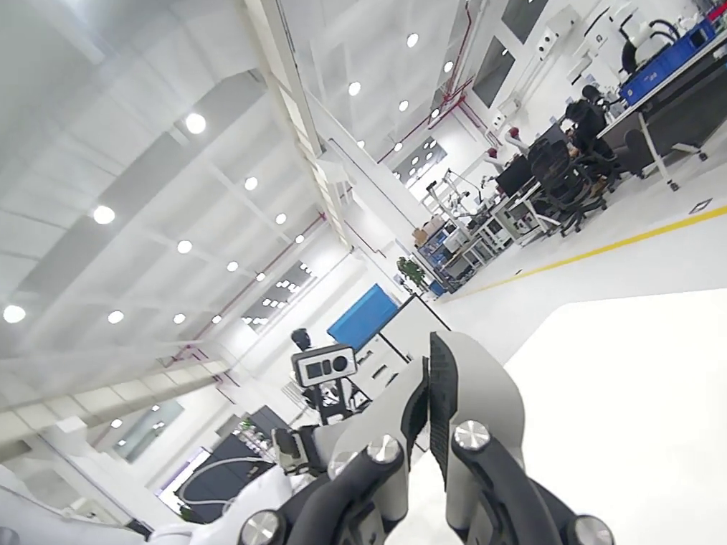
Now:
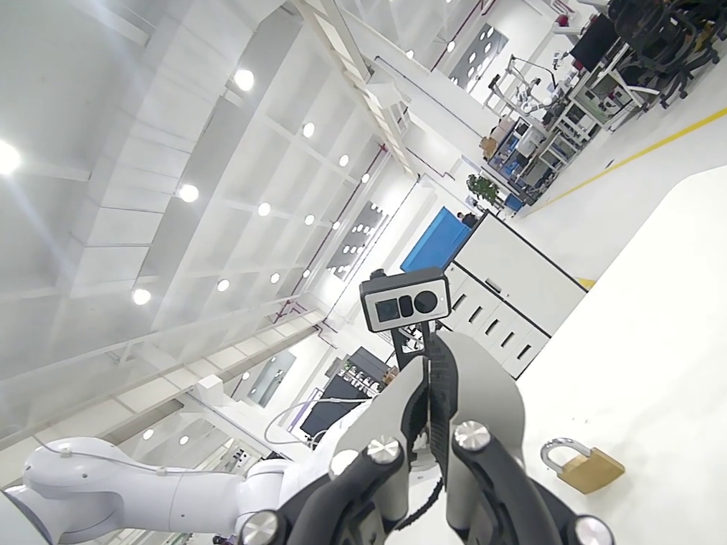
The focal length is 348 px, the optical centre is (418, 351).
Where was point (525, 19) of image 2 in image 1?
[462, 141]
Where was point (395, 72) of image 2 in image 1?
[345, 156]
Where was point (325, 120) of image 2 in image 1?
[269, 178]
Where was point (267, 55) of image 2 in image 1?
[223, 108]
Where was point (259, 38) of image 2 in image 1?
[219, 91]
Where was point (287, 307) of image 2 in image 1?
[185, 351]
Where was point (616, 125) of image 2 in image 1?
[525, 242]
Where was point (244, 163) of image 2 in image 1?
[176, 199]
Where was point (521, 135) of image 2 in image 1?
[449, 233]
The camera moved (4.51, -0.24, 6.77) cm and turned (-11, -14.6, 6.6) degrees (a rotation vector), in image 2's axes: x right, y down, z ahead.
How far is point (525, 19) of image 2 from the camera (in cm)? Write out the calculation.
Same point in image 1: (462, 141)
Lens distortion: too large to triangulate
Estimated depth ≈ 526.3 cm
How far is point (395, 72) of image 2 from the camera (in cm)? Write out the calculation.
Same point in image 1: (345, 156)
Lens distortion: too large to triangulate
Estimated depth ≈ 470.1 cm
